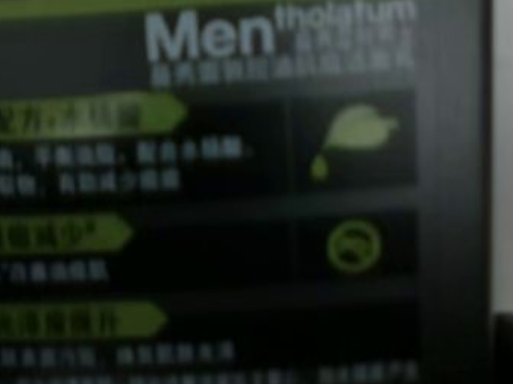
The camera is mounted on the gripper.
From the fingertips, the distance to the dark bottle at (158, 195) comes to 5.0cm.
